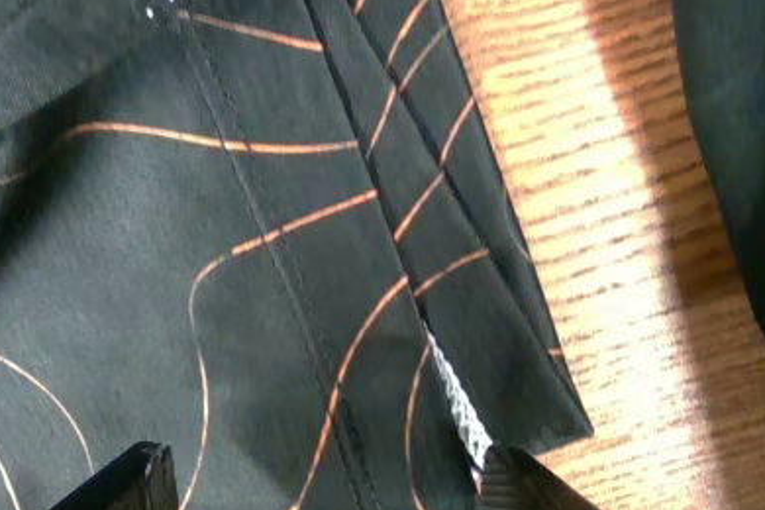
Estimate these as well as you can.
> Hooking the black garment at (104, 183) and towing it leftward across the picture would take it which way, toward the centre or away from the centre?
away from the centre
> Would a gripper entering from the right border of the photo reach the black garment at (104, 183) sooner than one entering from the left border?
no
